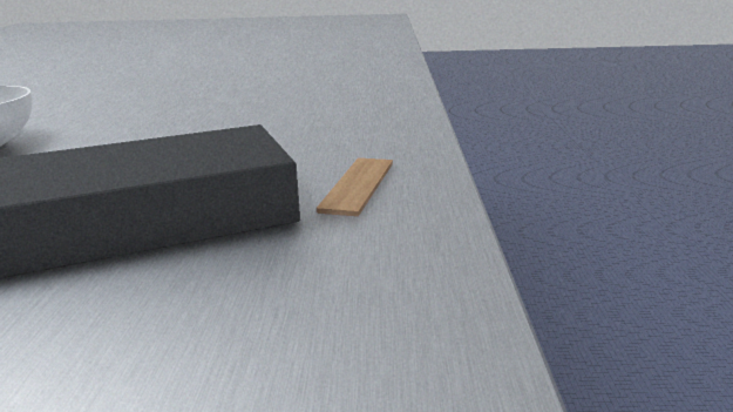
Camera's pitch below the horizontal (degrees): 23
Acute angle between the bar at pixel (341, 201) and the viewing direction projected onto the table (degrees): 16
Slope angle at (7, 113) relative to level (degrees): 82
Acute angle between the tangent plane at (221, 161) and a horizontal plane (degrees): 0
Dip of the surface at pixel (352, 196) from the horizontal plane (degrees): 0
